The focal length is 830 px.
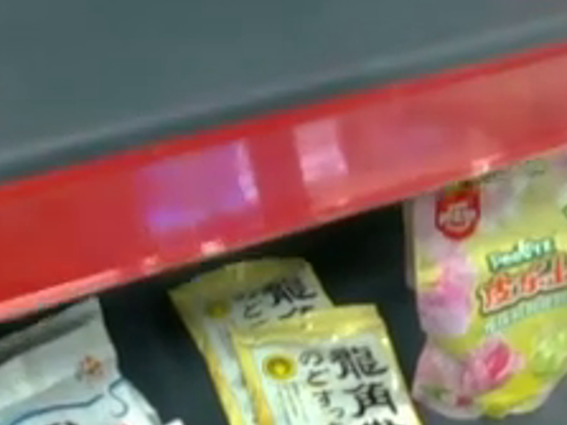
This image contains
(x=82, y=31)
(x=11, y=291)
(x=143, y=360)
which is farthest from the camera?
(x=143, y=360)

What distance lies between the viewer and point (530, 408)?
0.679 metres

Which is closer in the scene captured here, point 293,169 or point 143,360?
point 293,169

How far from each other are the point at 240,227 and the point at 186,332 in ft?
1.471

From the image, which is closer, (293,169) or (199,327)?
(293,169)

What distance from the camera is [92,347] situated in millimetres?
636

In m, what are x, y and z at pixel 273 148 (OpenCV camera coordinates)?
(-0.004, -0.020, 0.279)

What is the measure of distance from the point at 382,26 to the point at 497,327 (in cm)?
36.6

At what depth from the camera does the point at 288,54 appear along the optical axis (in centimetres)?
29.7

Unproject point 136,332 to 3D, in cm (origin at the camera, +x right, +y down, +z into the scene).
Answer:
(-12.9, 10.5, 71.2)

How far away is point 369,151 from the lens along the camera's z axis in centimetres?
29.5

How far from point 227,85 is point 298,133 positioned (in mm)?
29

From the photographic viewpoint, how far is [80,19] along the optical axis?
12.41 inches

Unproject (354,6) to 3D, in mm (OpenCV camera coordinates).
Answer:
(26, -77, 325)

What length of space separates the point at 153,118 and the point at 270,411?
0.410m

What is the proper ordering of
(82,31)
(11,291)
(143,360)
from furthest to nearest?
1. (143,360)
2. (82,31)
3. (11,291)

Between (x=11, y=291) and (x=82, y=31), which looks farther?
(x=82, y=31)

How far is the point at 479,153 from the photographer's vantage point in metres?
0.318

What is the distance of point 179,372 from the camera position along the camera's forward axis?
68.3cm

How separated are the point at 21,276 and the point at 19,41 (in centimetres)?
9.4

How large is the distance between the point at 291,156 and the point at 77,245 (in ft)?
0.252

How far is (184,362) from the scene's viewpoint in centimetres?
69.2

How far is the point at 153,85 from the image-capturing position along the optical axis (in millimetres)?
281
